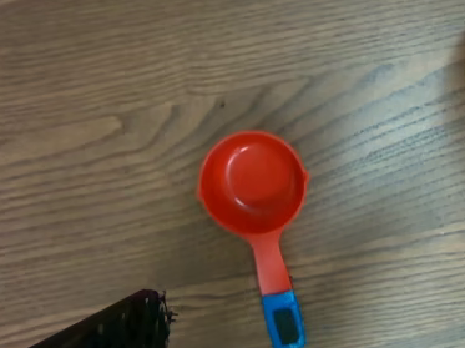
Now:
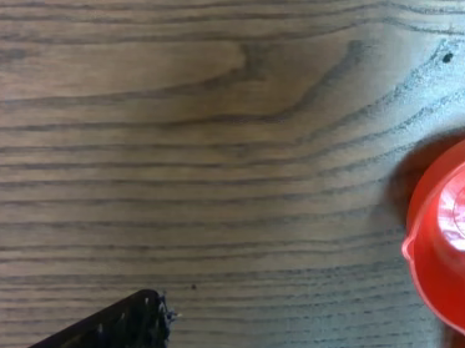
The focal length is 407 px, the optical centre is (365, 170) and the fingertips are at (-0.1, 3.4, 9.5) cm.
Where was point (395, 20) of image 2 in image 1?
[193, 92]
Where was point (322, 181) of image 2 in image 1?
[170, 178]
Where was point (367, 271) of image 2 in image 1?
[204, 223]
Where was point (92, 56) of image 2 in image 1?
[43, 136]
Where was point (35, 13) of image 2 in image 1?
[12, 119]
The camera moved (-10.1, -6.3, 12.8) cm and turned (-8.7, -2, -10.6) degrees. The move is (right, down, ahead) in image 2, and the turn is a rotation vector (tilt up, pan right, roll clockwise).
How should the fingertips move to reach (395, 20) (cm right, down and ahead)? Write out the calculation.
In image 1: (193, 92)
Lens distortion: small
Corrected for the turn = (193, 92) rotated by (8.7, 2, 10.6) degrees = (225, -3)
Disparity in x = 225 - 395 = -170 px
Pixels from centre = 225 - 365 = -140 px
Depth = (focal length * move right - pixels from centre * move ahead) / disparity = (407 * (-10.1) - (-140) * 12.8) / (-170) = (-4110.7 - (-1792)) / (-170) = -2318.7 / (-170) = 13.6 cm
Right of the camera = (x - centre x) * depth / focal length = (395 - 365) * 13.6 / 407 = 1.0 cm
Down from the camera = (y - centre y) * depth / focal length = (20 - 170) * 13.6 / 407 = -5.0 cm
Offset = (right, down, depth) - fingertips = (1.0, -5.0, 13.6) - (-0.1, 3.4, 9.5) = (1.1, -8.4, 4.1) cm
Between the fingers? no
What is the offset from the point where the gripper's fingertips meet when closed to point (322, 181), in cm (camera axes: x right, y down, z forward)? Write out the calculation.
In image 1: (170, 178)
Lens distortion: small
Corrected for the turn = (170, 178) rotated by (8.7, 2, 10.6) degrees = (192, 82)
Disparity in x = 192 - 322 = -130 px
Pixels from centre = 192 - 365 = -173 px
Depth = (focal length * move right - pixels from centre * move ahead) / disparity = (407 * (-10.1) - (-173) * 12.8) / (-130) = (-4110.7 - (-2214.4)) / (-130) = -1896.3 / (-130) = 14.6 cm
Right of the camera = (x - centre x) * depth / focal length = (322 - 365) * 14.6 / 407 = -1.5 cm
Down from the camera = (y - centre y) * depth / focal length = (181 - 170) * 14.6 / 407 = 0.4 cm
Offset = (right, down, depth) - fingertips = (-1.5, 0.4, 14.6) - (-0.1, 3.4, 9.5) = (-1.4, -3.0, 5.1) cm
Between the fingers? no
